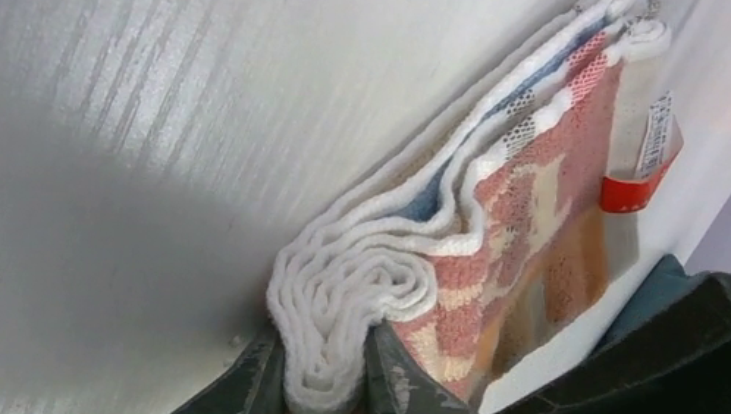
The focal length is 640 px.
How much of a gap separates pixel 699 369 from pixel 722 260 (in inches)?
22.87

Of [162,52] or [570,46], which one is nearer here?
[162,52]

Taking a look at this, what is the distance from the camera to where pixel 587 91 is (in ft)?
0.584

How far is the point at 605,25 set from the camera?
0.183 meters

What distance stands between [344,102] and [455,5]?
0.036m

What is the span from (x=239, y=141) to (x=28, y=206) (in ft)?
0.123

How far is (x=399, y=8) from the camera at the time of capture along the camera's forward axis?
0.128 m

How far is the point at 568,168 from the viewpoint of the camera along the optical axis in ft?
0.617

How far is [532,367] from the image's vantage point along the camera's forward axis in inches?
14.63

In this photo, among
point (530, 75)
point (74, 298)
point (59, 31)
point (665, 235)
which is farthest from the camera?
point (665, 235)

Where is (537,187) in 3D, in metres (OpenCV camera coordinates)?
(0.048, -0.005, 0.179)

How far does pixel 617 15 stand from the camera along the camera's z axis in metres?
0.185

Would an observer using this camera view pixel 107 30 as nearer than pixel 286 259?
Yes

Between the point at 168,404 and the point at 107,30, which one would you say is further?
the point at 168,404

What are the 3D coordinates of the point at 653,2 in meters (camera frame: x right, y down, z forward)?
(0.094, -0.067, 0.217)

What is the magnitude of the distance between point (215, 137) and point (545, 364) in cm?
34.0

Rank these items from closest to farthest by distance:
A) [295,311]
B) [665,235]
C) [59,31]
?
1. [59,31]
2. [295,311]
3. [665,235]

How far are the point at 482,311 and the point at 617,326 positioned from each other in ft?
1.219

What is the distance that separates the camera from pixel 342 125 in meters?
0.132

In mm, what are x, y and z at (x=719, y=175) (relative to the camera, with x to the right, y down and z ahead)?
(292, -25, 539)

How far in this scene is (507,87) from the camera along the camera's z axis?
16.0 centimetres

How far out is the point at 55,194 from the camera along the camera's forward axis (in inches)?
3.49
